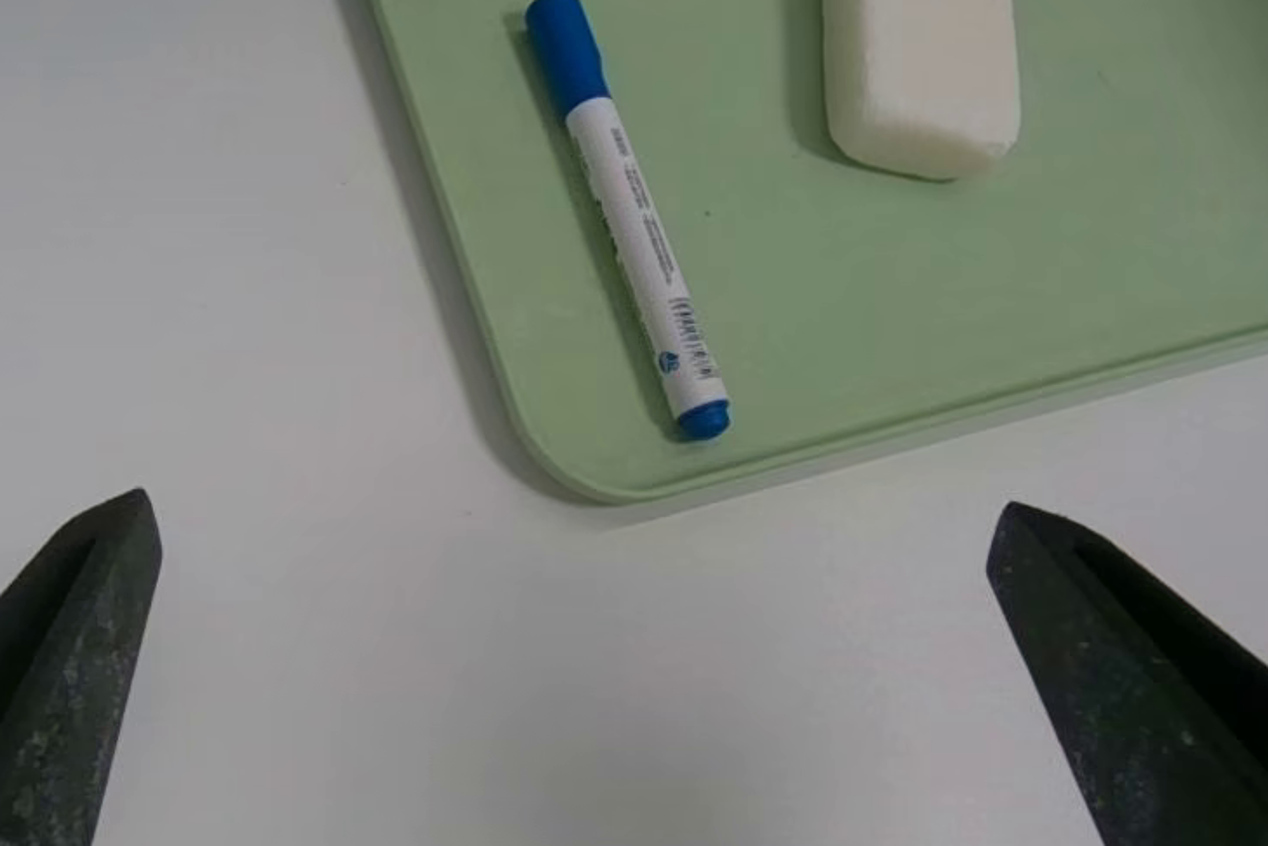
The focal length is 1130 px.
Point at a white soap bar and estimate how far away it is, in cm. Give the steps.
Position in the image: (922, 42)
Endpoints: (823, 55), (1016, 55)
Span in the image = 1016 − 823 = 193 px
Actual span ≈ 6.4 cm
Depth = focal length × actual span ÷ span in the image = 1130 × 6.4 ÷ 193 = 37.5 cm
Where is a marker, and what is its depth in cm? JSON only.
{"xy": [559, 25], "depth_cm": 33.7}
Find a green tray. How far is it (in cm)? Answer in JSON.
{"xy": [1192, 221], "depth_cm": 40.4}
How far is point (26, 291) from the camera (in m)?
0.295
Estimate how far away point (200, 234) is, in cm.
31.1
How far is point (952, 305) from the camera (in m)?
0.367
